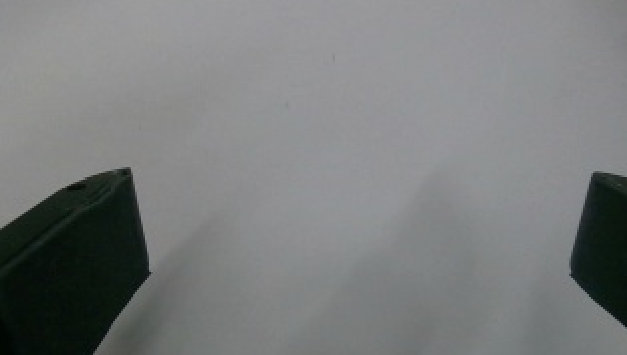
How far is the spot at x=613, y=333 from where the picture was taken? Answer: Approximately 11.8 centimetres.
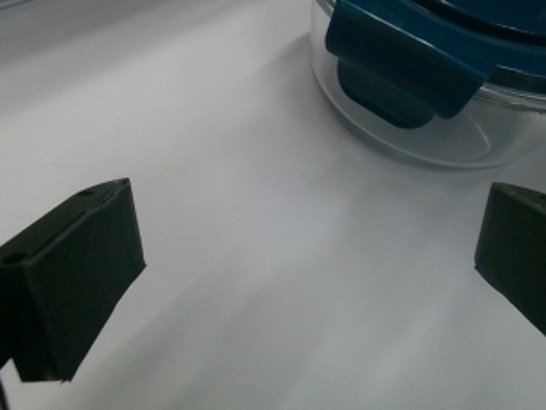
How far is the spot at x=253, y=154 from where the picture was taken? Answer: Approximately 16.3 centimetres.
